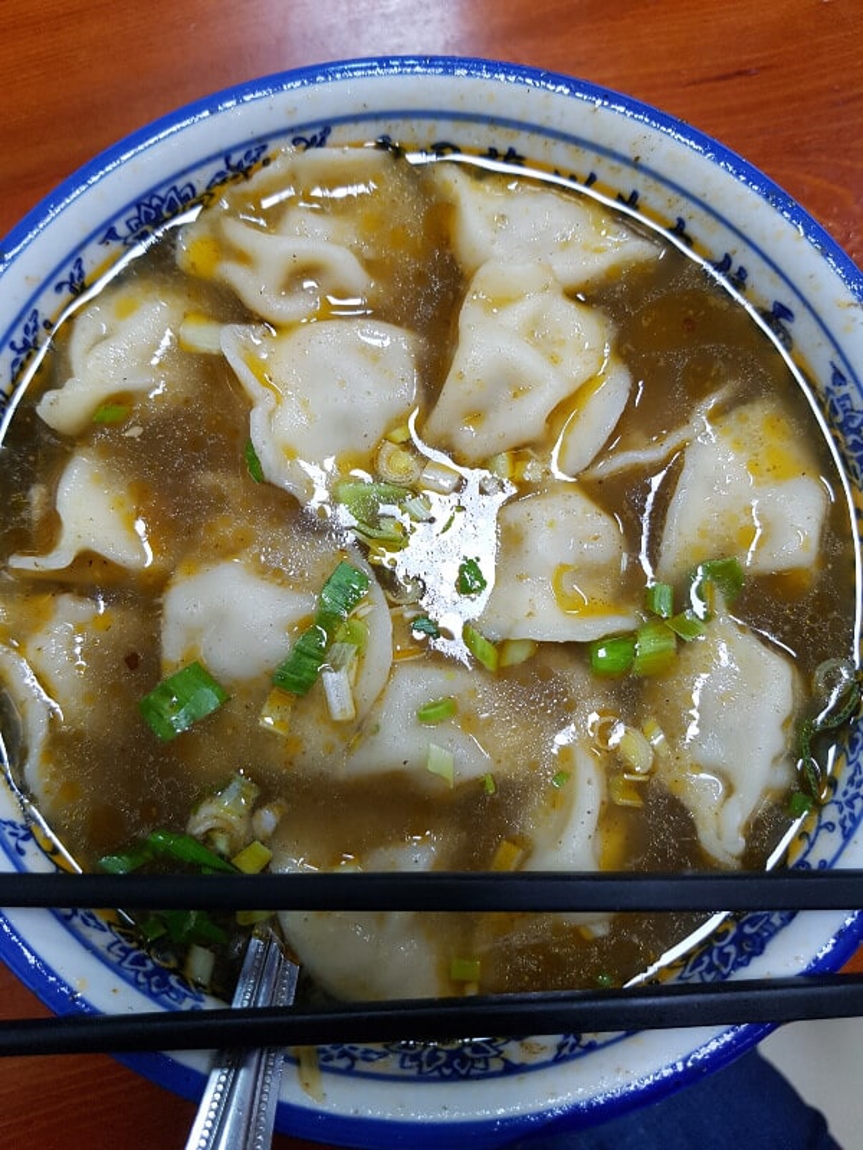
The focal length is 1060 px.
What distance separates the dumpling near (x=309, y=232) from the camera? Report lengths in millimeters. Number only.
243
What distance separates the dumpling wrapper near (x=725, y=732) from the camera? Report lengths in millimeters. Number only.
231
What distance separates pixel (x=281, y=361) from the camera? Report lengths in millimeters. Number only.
238
